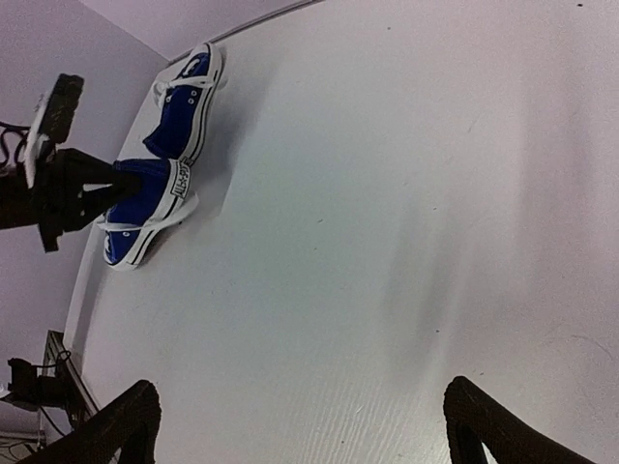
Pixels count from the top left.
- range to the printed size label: 0.34 meters
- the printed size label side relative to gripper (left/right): left
